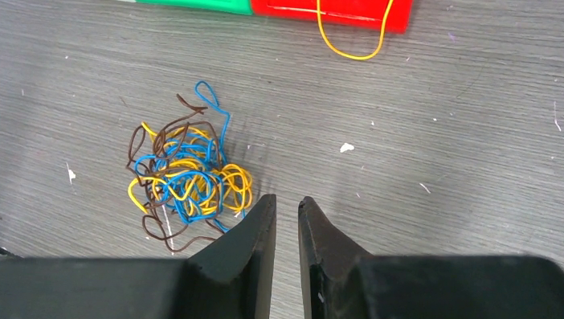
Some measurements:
Distance of the spot at pixel [354, 184] from the lens?
Options: 0.065 meters | 0.266 meters | 0.131 meters | 0.540 meters
=> 0.266 meters
Distance of the spot at pixel [402, 230] from the lens?
Options: 0.491 meters | 0.958 meters | 1.869 meters | 0.252 meters
=> 0.252 meters
Distance of the spot at pixel [386, 34] from the lens?
Options: 0.178 meters | 0.118 meters | 0.270 meters | 0.409 meters
=> 0.270 meters
Distance of the spot at pixel [147, 231] from the lens?
Options: 1.359 meters | 0.658 meters | 0.155 meters | 0.319 meters
=> 0.319 meters
Distance of the spot at pixel [280, 73] from the lens?
Options: 0.296 meters | 0.135 meters
=> 0.296 meters
Distance of the spot at pixel [362, 111] from the lens?
Options: 0.270 meters | 0.387 meters
=> 0.270 meters
I'd like the distance from the camera to the spot at pixel [282, 92].
Options: 0.168 meters | 0.096 meters | 0.293 meters
=> 0.293 meters
I'm wondering how far the spot at pixel [147, 231] is from the spot at pixel [362, 111].
Options: 0.045 meters | 0.099 meters | 0.218 meters
=> 0.218 meters
